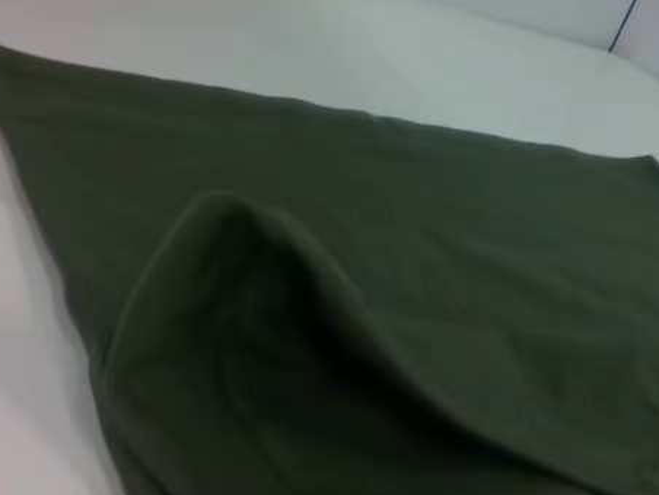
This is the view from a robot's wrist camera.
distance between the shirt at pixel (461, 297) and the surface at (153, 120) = 18.4 cm
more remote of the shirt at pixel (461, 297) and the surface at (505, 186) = the surface at (505, 186)
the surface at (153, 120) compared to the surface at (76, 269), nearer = the surface at (76, 269)
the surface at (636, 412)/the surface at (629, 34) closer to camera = the surface at (636, 412)
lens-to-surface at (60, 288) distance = 31.3 cm
